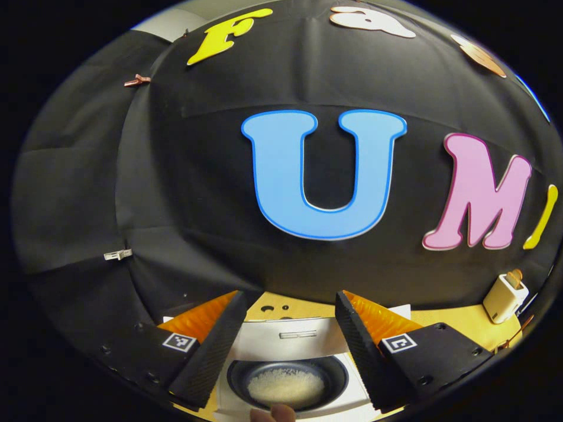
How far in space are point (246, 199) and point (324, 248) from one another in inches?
9.26

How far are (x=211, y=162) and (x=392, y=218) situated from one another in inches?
18.36

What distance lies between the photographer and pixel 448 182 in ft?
0.909

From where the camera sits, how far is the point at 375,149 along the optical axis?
1.039 ft

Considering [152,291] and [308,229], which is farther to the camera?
[152,291]

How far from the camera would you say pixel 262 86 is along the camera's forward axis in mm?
350

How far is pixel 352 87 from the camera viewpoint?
0.288m

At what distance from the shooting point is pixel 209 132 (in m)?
0.430

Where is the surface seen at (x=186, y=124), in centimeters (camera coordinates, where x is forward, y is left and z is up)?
(44.6, 27.8, 28.5)

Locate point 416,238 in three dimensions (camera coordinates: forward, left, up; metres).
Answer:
(0.353, -0.310, -0.071)

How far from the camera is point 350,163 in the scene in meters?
0.347

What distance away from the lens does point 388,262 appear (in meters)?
0.403

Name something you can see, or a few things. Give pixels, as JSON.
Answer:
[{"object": "rice cooker", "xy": [292, 353]}]

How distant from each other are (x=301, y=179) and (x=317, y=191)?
0.139 feet

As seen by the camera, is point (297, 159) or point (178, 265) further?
point (178, 265)

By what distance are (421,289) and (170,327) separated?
2.010 feet

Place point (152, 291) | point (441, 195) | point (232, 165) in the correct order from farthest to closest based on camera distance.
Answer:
point (152, 291) → point (232, 165) → point (441, 195)

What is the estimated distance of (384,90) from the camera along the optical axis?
10.48 inches
